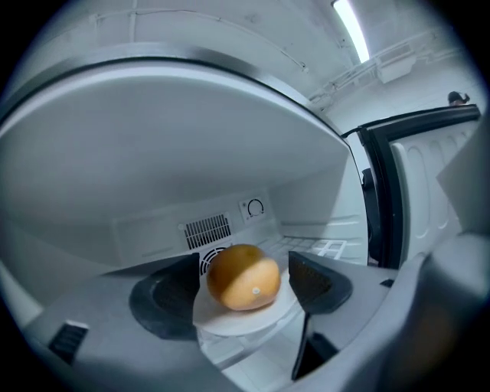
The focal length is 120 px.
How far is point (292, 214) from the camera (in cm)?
25.4
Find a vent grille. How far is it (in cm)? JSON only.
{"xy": [208, 230], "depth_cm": 21.8}
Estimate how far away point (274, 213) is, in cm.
29.9
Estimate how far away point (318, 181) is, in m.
0.19
